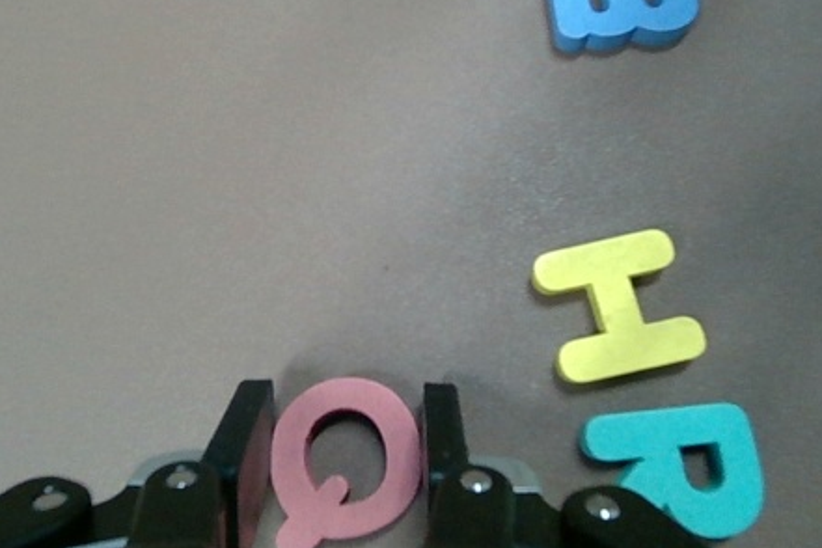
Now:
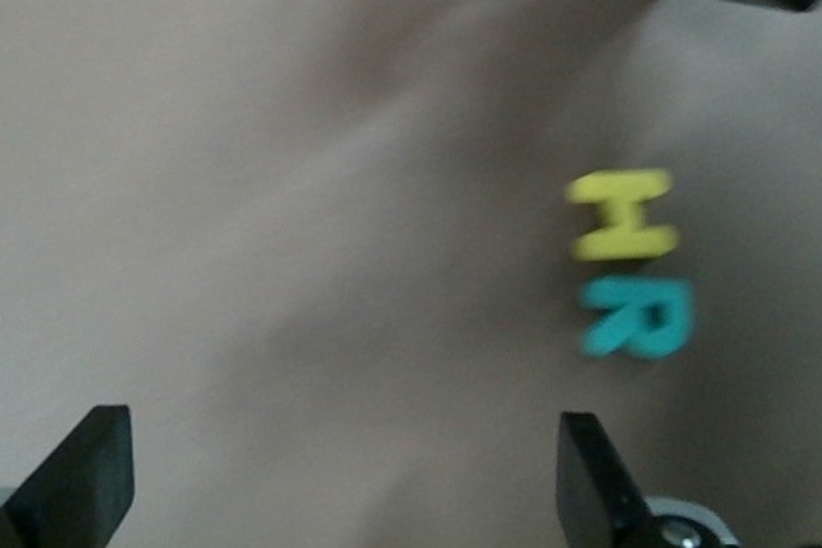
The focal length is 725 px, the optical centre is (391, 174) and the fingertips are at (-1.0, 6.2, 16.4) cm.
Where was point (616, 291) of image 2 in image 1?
[633, 426]
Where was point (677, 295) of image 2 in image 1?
[725, 428]
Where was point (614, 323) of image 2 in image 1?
[641, 477]
